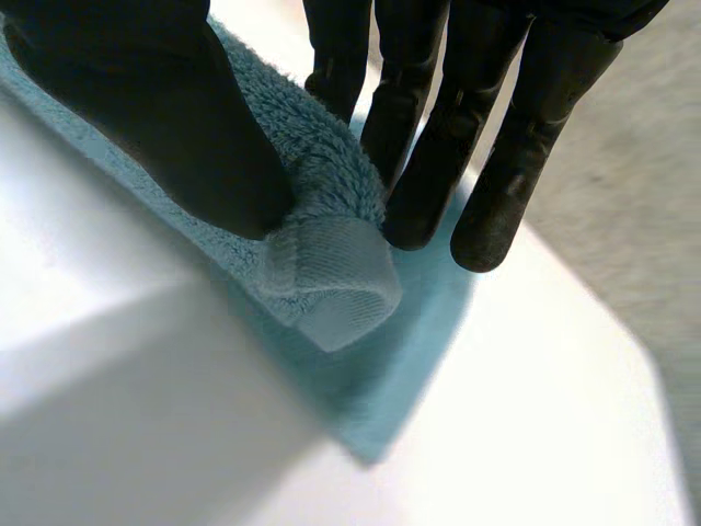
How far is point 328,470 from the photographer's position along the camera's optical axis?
7.08 inches

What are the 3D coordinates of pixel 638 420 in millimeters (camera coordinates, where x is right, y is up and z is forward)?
(285, -157, 417)

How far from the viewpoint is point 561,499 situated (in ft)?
0.866

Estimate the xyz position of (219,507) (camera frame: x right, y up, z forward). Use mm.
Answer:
(-45, -88, 151)

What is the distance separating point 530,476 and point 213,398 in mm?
202

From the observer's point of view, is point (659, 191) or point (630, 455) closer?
point (630, 455)

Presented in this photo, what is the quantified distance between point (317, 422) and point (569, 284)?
0.503 meters

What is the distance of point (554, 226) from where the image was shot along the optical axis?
2.055 ft

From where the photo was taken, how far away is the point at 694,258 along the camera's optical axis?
55.4 cm

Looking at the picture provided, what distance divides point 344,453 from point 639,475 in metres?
0.304

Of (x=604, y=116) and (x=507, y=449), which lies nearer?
(x=507, y=449)

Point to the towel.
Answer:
[330, 279]

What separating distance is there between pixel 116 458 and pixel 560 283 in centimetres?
55.0

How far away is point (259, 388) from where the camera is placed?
7.15 inches

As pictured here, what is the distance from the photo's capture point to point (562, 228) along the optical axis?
62.2 centimetres

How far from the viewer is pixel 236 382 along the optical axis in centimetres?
17.7

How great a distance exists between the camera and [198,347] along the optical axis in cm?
17.5

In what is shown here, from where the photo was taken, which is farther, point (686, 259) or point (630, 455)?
point (686, 259)
